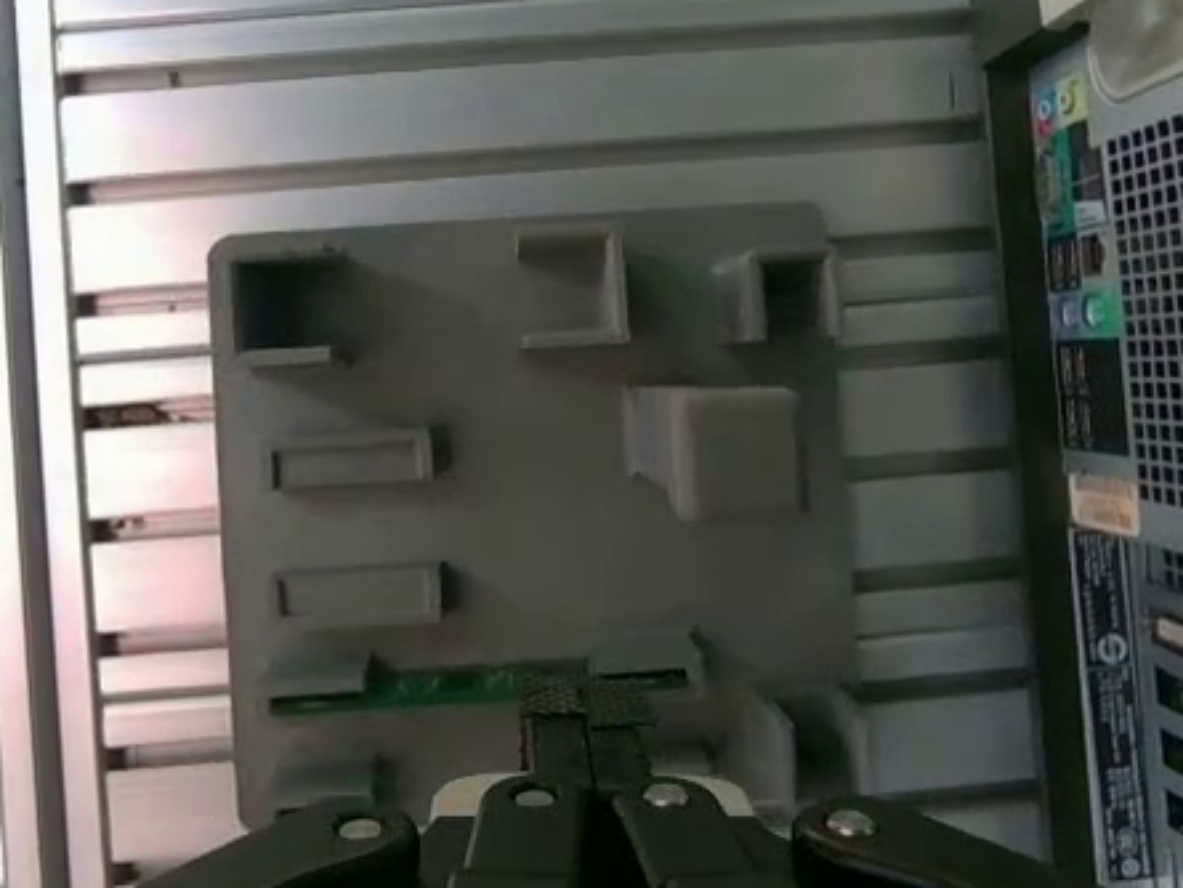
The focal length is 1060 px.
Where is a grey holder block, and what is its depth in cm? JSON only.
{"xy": [716, 450], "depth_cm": 22.9}
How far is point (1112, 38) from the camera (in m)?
0.317
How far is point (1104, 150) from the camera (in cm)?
32.3
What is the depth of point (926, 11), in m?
0.382
